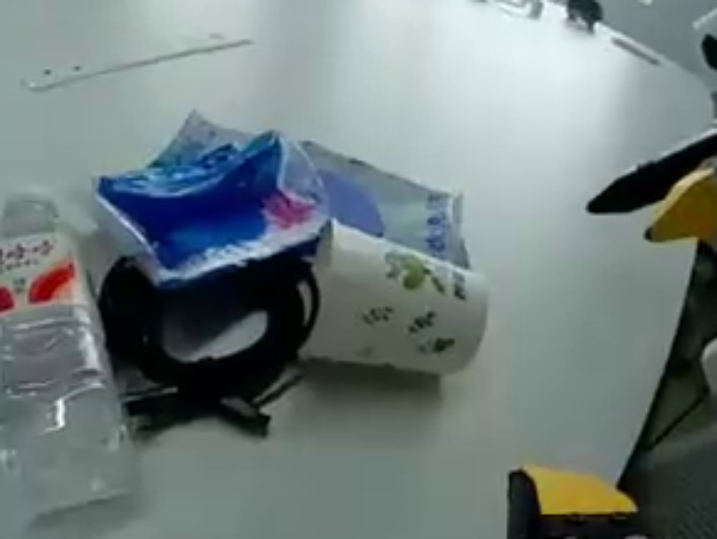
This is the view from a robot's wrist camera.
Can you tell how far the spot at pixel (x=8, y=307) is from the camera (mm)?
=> 171
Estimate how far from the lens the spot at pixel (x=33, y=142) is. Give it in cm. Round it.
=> 35
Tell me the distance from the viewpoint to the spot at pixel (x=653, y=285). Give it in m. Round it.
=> 0.39
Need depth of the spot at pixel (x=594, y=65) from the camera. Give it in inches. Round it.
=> 38
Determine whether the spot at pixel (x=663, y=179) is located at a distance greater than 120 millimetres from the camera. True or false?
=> True
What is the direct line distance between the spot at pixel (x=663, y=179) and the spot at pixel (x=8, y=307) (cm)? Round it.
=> 36
